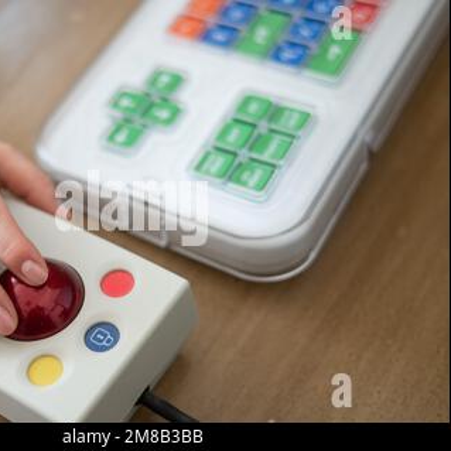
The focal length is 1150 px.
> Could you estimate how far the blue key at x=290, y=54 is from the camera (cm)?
73.3
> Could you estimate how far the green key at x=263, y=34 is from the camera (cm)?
74.8
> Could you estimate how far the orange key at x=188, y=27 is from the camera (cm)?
76.9
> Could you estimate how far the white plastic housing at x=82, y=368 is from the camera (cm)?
59.9
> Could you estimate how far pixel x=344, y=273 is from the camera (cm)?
68.5
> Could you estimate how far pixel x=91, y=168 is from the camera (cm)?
70.9
